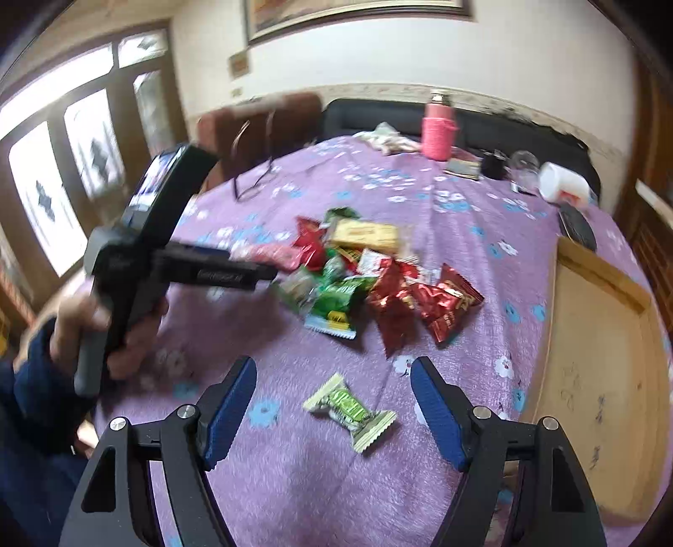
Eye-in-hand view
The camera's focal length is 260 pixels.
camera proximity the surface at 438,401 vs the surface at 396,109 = the surface at 438,401
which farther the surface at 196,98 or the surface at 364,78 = the surface at 196,98
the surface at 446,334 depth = 0.21 metres
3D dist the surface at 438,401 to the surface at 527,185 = 0.60 metres
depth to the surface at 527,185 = 0.43 metres
